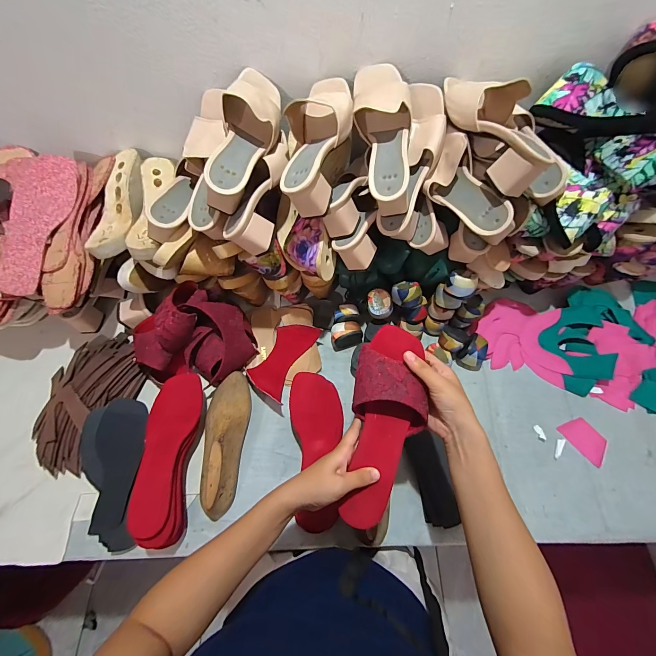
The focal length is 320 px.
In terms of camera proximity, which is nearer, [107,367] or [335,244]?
[335,244]

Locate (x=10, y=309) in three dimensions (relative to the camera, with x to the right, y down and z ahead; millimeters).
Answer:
(-575, -33, 576)

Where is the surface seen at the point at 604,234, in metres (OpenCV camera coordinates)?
(0.459, -0.156, 0.529)

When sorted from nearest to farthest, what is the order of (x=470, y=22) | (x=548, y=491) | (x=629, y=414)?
(x=470, y=22), (x=548, y=491), (x=629, y=414)

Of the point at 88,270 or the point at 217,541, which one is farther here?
the point at 88,270

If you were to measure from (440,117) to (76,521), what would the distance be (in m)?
0.892

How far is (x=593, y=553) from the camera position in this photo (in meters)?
1.270

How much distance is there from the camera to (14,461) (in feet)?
1.924

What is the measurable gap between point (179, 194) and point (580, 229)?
2.141 ft

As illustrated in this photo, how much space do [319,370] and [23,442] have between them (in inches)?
22.66

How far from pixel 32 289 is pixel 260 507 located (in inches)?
22.35

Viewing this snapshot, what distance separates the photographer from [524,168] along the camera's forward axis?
416 millimetres

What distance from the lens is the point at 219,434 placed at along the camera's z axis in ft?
1.711

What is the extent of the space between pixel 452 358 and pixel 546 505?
280 mm

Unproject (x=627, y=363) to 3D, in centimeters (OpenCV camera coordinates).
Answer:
(58.2, 6.8, 61.7)

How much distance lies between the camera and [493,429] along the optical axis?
1.915 ft

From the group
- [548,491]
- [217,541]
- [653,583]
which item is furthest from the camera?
[653,583]

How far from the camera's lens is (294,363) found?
64.7 cm

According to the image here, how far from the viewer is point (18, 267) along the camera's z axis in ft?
1.805

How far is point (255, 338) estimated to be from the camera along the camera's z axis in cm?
65.9

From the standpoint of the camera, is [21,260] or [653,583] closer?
[21,260]

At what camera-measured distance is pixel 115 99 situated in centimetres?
56.3

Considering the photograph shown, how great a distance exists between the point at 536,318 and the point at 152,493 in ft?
2.518
